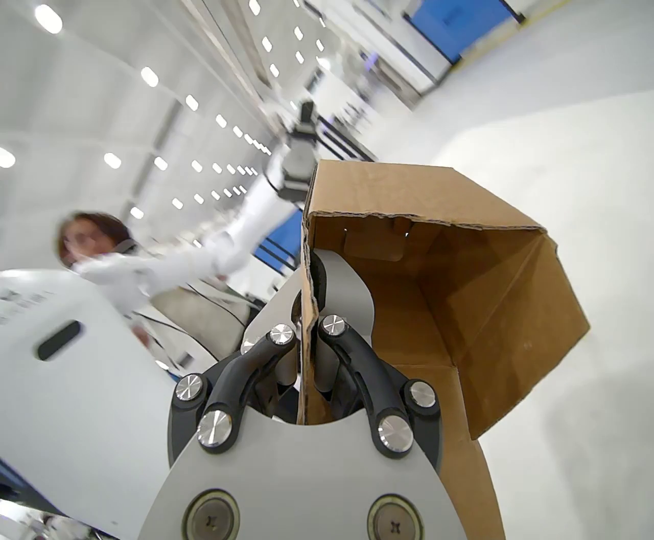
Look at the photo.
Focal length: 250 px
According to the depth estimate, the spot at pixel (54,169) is 282 centimeters from the camera.
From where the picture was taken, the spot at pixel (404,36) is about 318 centimeters away.
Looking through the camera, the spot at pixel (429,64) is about 333 centimeters away.
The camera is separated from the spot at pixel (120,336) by 37 centimeters.
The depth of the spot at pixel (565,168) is 30 centimeters.
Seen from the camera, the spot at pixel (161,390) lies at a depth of 36 centimeters.
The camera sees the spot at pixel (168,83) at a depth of 350 centimeters.
